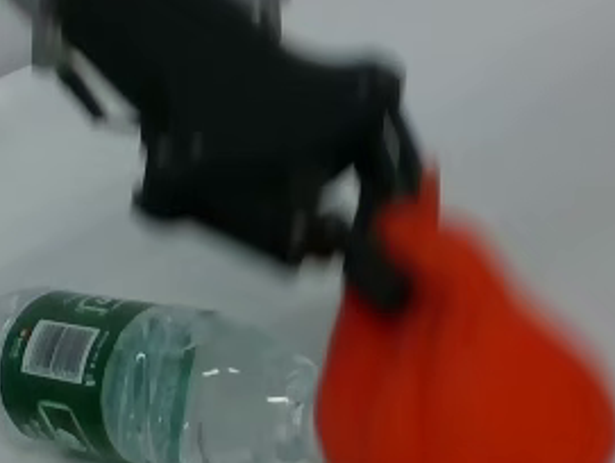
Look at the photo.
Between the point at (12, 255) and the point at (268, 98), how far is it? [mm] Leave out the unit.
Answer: 340
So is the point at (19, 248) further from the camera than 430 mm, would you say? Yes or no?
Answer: Yes
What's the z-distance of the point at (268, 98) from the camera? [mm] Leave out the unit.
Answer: 390
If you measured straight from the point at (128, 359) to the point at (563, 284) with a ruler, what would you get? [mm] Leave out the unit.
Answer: 177
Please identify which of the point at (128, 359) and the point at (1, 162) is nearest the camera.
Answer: point at (128, 359)
